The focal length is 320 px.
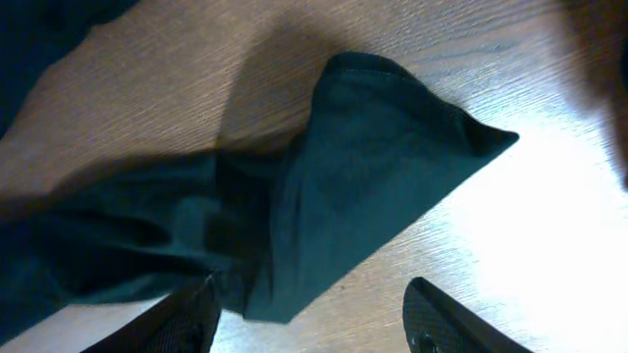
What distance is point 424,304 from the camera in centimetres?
8.3

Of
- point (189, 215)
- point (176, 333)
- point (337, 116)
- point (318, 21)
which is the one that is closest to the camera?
point (176, 333)

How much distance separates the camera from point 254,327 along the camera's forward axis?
28.9 centimetres

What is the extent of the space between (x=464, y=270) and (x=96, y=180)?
302mm

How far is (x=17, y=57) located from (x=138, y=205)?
4.88 inches

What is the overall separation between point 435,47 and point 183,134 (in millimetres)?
182

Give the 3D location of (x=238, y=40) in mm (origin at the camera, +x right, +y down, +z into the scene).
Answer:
(-47, -89, 208)

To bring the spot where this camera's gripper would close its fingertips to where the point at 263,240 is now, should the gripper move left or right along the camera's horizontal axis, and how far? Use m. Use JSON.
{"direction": "left", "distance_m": 0.034}

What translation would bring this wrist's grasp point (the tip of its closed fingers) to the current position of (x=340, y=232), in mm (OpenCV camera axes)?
(17, -1, 94)

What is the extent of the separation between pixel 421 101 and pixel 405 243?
0.121 meters

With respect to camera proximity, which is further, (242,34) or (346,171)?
(242,34)

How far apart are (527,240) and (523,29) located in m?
0.154

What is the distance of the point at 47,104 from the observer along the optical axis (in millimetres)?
230

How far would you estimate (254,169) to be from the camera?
232 millimetres

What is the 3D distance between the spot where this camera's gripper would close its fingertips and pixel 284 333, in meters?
0.225

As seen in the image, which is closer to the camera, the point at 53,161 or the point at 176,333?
the point at 176,333

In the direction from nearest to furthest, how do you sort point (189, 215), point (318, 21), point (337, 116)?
point (337, 116)
point (318, 21)
point (189, 215)

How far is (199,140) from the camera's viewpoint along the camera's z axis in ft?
0.762

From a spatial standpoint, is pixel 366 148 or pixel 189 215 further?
pixel 189 215

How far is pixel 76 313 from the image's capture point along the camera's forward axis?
0.295 m

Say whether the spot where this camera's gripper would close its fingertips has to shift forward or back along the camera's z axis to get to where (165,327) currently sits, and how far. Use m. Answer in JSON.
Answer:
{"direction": "back", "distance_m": 0.030}

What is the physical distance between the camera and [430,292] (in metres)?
0.081

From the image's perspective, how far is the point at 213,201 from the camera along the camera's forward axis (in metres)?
0.225

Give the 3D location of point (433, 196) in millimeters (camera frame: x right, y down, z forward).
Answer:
(72, 13, 189)

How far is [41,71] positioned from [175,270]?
16.9cm

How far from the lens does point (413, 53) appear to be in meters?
0.205

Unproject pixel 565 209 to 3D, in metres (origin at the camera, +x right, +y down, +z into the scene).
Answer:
(0.190, 0.025, 0.236)
